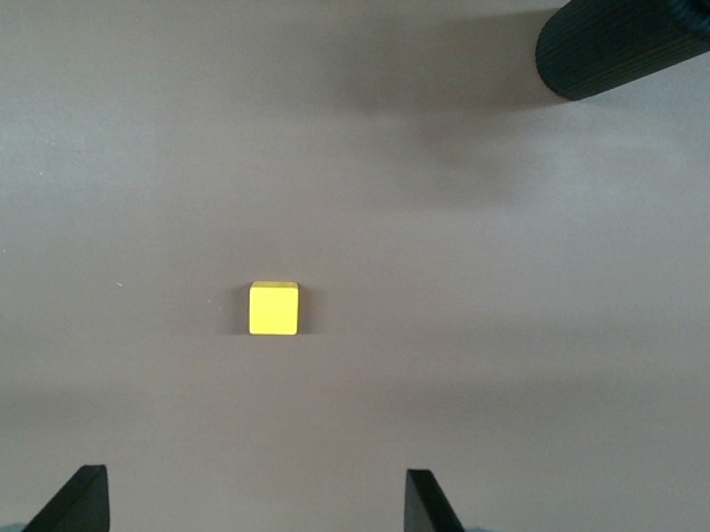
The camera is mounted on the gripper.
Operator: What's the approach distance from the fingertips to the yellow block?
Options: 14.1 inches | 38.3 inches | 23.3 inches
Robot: 14.1 inches
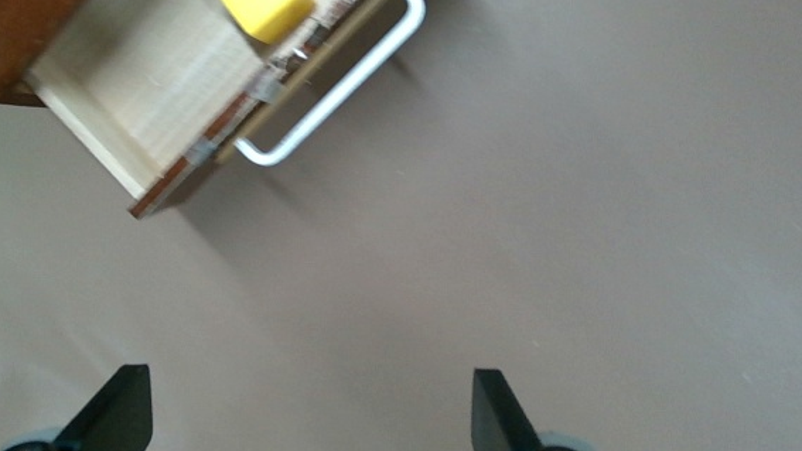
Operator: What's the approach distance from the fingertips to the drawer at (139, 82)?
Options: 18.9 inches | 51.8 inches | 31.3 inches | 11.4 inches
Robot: 11.4 inches
